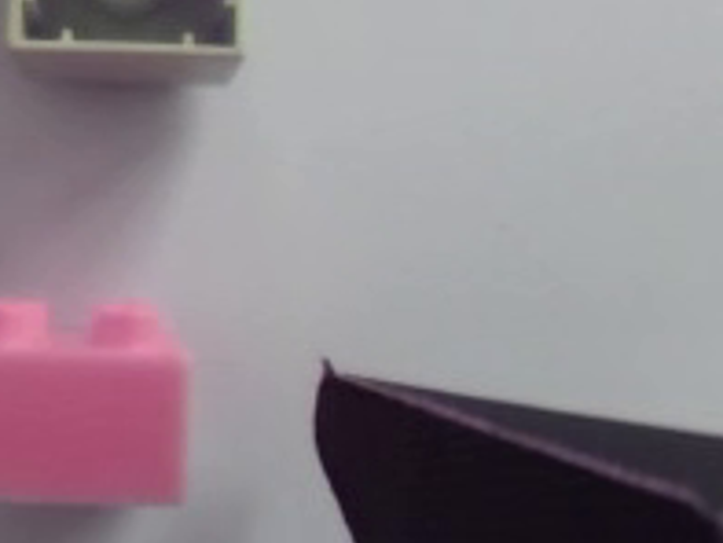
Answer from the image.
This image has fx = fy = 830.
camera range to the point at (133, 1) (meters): 0.104
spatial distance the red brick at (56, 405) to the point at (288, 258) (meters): 0.049
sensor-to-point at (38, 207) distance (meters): 0.119
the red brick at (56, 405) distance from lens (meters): 0.092
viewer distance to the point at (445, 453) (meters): 0.083
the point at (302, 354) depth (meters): 0.132
